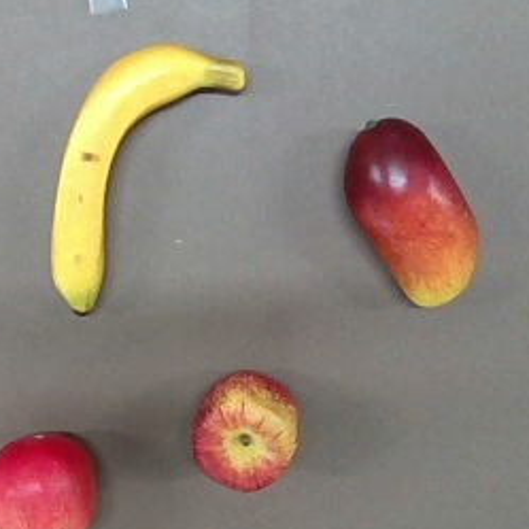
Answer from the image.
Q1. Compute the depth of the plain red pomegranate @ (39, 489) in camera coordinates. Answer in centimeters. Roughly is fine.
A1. 53

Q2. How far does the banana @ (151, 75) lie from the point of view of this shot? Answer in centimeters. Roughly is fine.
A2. 51

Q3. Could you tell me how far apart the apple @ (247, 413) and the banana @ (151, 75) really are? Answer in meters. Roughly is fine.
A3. 0.22

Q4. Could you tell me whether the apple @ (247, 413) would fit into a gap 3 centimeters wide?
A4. No

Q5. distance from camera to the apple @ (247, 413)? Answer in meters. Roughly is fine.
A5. 0.51

